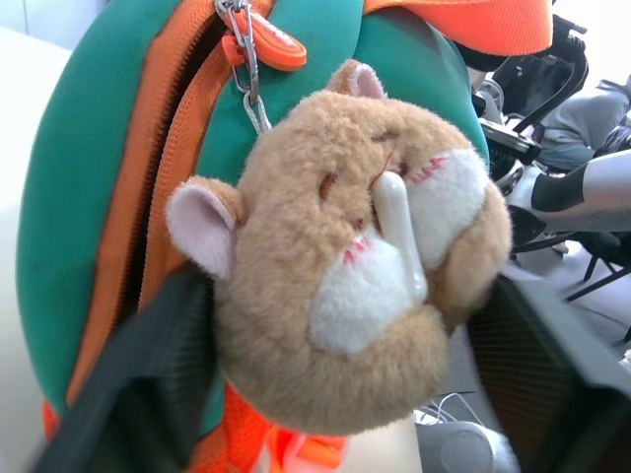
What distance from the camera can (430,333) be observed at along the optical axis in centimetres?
7.3

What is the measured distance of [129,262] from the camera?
0.099 metres

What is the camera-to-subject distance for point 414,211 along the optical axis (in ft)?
0.250

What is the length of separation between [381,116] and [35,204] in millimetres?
88

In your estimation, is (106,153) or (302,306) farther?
(106,153)

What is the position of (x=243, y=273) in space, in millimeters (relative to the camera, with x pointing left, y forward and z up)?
(13, 73, -7)

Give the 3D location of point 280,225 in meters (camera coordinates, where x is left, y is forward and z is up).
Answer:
(0.006, 0.072, 0.002)

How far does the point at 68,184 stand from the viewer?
0.315 feet

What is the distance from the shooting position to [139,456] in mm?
63

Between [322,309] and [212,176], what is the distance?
0.045m

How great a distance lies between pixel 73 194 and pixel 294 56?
0.066 m

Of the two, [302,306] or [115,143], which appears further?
[115,143]

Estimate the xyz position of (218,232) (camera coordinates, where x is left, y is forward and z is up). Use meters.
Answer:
(0.019, 0.077, 0.001)

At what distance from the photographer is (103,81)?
0.310ft

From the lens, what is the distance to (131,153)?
0.313 ft

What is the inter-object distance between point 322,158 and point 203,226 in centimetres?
2.7

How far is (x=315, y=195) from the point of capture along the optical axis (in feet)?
0.240

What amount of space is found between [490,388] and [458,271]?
0.085ft

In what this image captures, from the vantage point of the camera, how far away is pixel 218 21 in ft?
0.321

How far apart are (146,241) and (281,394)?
0.053 metres
